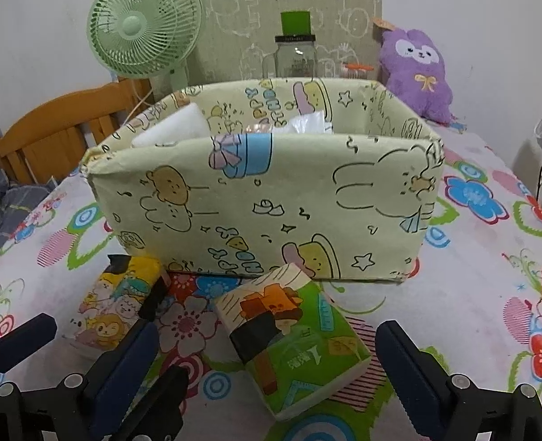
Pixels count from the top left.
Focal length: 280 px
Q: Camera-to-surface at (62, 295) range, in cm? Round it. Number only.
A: 18
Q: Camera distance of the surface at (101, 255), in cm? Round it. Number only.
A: 21
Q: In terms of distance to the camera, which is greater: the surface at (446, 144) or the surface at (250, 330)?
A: surface at (446, 144)
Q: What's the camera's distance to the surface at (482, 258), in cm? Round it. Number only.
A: 17
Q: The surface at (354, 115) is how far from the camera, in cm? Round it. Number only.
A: 24
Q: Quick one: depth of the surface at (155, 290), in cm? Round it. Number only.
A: 16
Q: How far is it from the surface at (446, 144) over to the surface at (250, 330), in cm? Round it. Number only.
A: 38
